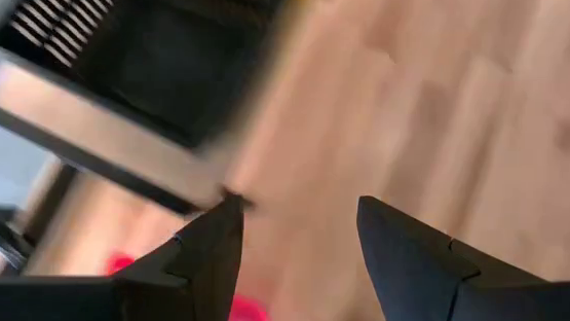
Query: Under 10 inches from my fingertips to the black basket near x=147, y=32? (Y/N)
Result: Y.
